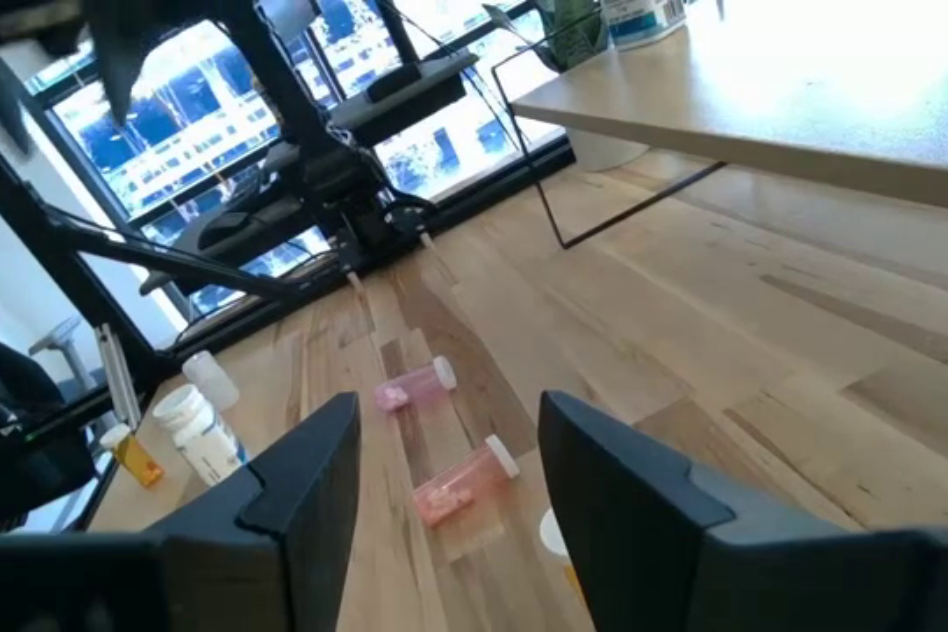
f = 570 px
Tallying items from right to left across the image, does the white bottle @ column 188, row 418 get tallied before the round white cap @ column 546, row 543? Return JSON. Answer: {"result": "no"}
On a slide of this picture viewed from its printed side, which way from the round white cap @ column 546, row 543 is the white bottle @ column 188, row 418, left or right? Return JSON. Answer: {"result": "left"}
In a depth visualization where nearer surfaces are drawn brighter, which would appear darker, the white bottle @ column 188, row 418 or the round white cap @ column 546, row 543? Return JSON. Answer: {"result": "the white bottle"}
